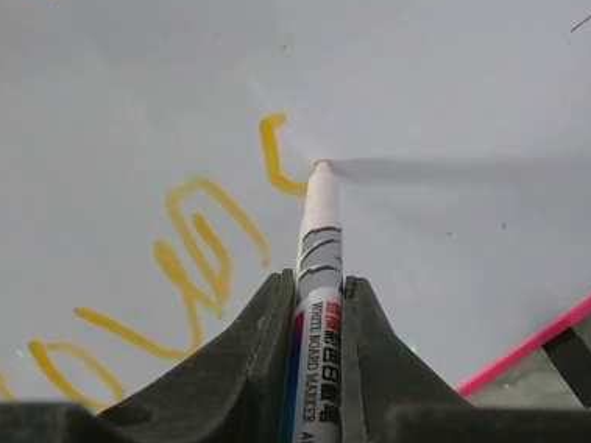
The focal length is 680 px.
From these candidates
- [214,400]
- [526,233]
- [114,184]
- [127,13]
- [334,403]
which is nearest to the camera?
[214,400]

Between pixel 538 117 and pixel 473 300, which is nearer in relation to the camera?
pixel 538 117

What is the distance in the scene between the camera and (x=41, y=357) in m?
0.209

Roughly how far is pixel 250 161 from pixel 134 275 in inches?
1.92

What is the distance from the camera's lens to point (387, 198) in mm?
190

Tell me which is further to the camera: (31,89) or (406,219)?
(406,219)

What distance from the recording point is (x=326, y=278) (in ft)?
0.437

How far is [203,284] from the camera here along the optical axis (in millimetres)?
201

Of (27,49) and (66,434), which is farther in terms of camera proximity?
(27,49)

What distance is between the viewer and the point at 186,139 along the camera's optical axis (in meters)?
0.172

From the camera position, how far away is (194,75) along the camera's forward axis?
16.2cm

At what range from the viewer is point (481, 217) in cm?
19.8

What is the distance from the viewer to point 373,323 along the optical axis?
0.107 metres

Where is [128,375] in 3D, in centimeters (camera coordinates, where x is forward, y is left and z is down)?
(21.9, 5.2, 4.8)

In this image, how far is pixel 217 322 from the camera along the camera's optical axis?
0.210 metres

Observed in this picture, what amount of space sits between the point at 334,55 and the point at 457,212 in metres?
0.063

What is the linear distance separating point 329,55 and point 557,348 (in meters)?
0.138

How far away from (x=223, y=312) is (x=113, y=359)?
1.50 inches

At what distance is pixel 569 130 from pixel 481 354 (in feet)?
0.294

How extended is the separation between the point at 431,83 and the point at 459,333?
3.74 inches

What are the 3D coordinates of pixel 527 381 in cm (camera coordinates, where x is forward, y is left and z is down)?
(26.1, -9.2, 6.3)

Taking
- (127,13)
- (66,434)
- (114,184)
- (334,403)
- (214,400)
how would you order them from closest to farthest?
(66,434) < (214,400) < (334,403) < (127,13) < (114,184)

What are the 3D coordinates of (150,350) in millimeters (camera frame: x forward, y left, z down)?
(214, 44, 40)
